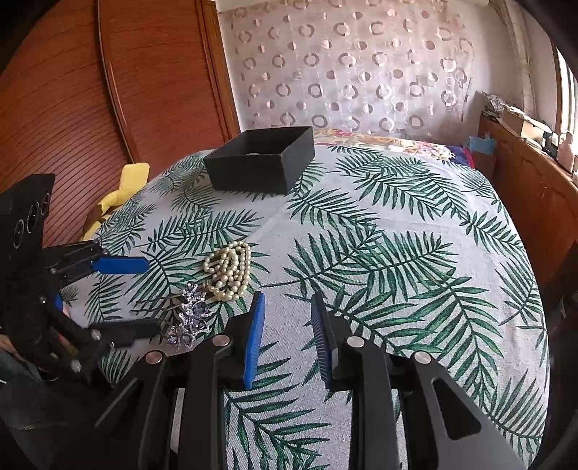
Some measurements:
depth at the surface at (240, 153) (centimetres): 36.2
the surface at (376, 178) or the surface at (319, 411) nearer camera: surface at (319, 411)
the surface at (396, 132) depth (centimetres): 171.8
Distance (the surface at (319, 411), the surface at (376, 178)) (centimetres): 28.4
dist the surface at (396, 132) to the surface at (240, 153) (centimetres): 195.5
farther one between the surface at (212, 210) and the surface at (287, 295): surface at (212, 210)
